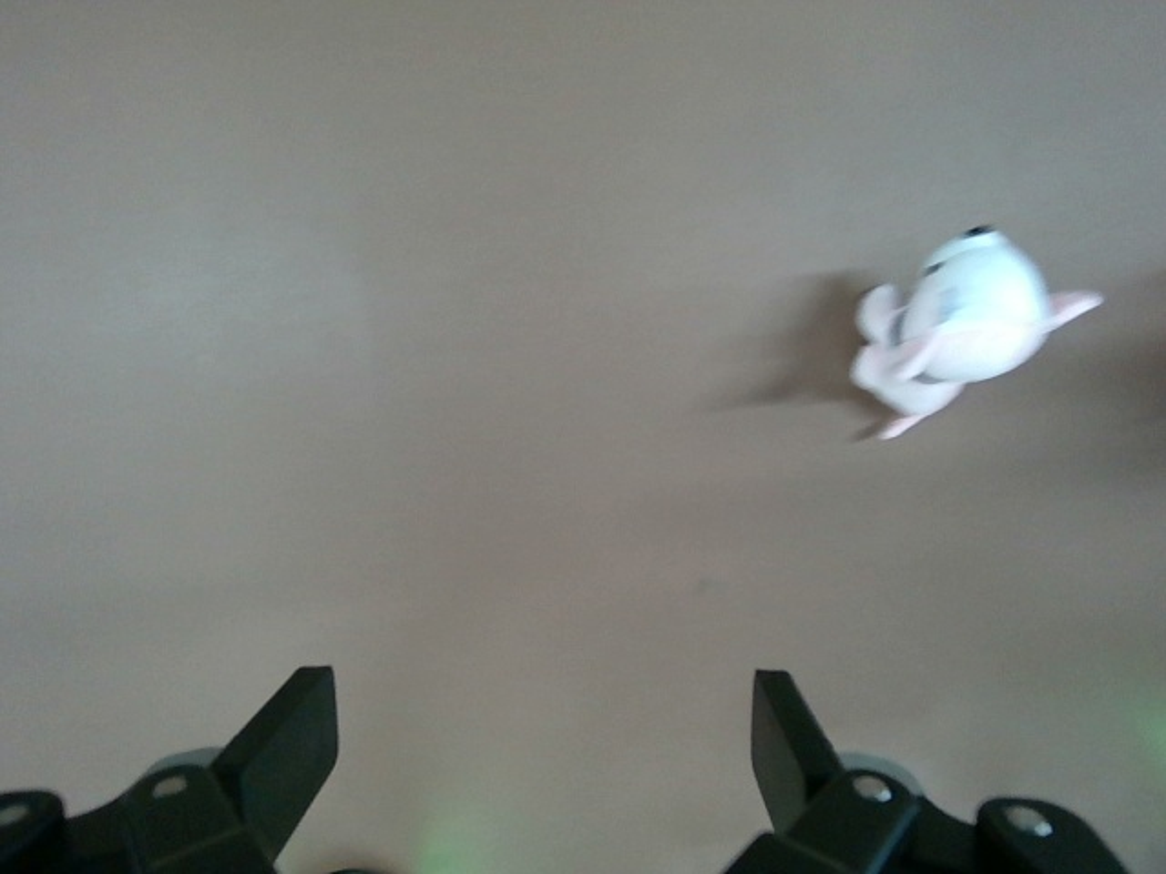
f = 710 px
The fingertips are 490 millimeters off the table.
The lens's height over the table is 642 millimeters.
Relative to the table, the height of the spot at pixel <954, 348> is 150 millimeters.
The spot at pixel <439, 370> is 0 millimeters above the table.
